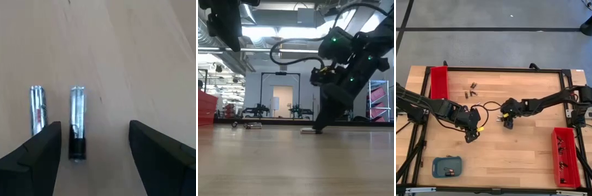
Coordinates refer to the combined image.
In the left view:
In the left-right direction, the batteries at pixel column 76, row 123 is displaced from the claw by 1.2 centimetres to the left.
